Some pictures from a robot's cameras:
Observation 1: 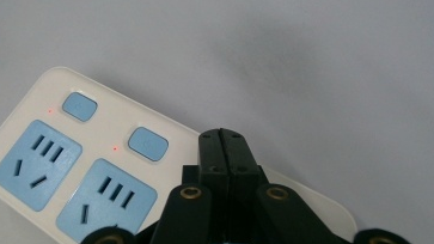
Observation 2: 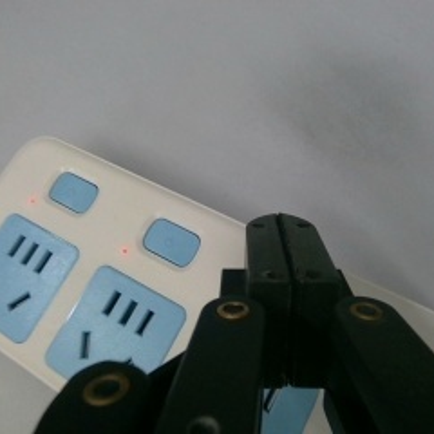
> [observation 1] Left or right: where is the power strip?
Left
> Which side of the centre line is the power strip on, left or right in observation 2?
Left
